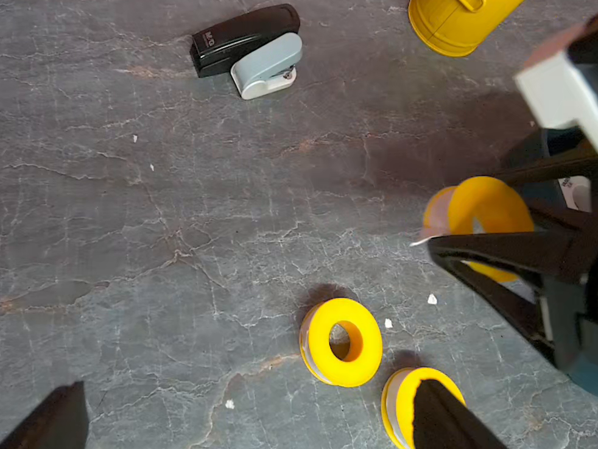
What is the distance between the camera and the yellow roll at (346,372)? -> 0.298 m
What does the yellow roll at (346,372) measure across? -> 0.062 m
